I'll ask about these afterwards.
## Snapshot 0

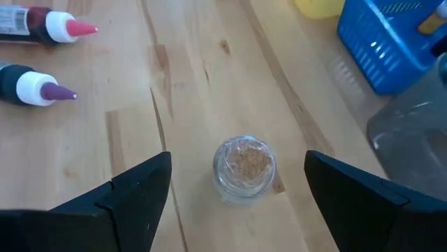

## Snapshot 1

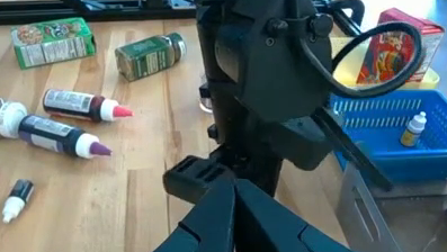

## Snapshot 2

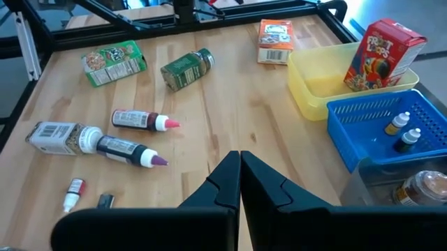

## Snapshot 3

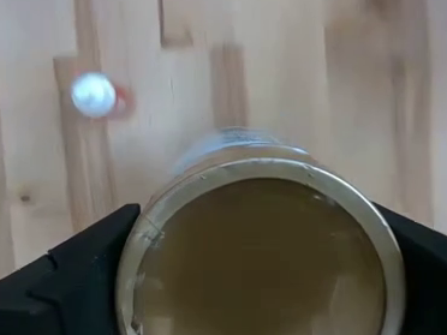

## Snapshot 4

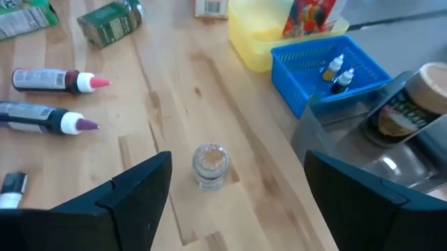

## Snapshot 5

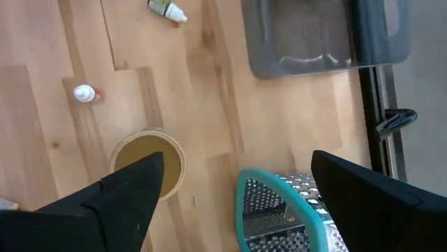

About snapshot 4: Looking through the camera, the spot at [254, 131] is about 12.9 in away.
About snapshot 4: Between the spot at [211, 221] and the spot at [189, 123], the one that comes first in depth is the spot at [211, 221].
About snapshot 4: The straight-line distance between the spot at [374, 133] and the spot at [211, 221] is 10.1 in.
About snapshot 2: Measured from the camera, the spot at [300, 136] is 15.2 in away.
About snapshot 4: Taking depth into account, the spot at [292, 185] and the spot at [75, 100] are 12.8 in apart.
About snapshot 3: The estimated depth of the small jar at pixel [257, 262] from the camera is 3.2 in.
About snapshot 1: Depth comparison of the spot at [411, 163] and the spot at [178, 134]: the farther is the spot at [178, 134].
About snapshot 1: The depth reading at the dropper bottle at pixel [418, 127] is 17.8 in.
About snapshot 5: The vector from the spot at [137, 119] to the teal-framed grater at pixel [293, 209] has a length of 7.9 in.
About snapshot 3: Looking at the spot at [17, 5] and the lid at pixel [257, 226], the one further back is the spot at [17, 5].
